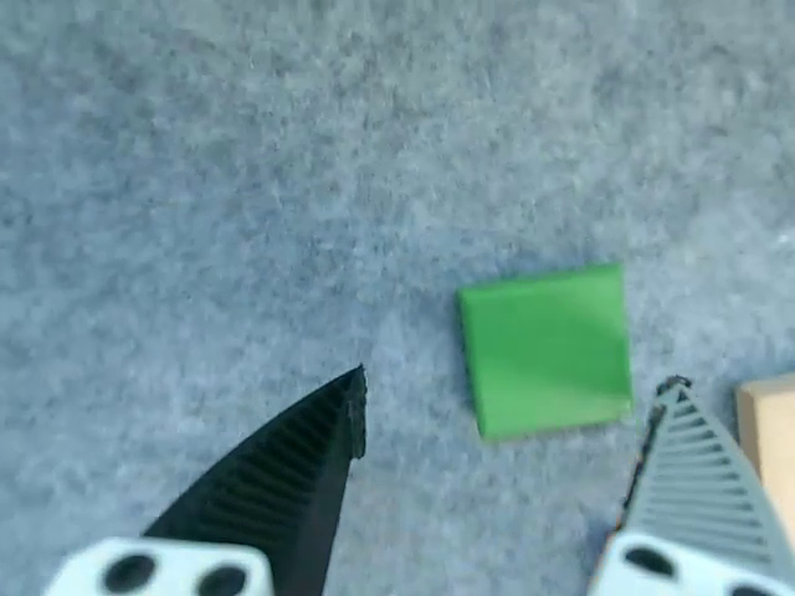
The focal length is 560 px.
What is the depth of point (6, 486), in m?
0.15
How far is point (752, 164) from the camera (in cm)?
12.1
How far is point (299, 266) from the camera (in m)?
0.13
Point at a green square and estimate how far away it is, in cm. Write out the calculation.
Pixel: (548, 344)
Edges: (469, 365), (628, 339)
Size in pixels = sqrt((628 - 469)**2 + (365 - 339)**2) = 161 px
Physical size ~ 3.5 cm
Depth = focal length * physical size / size in pixels = 560 * 3.5 / 161 = 12.2 cm
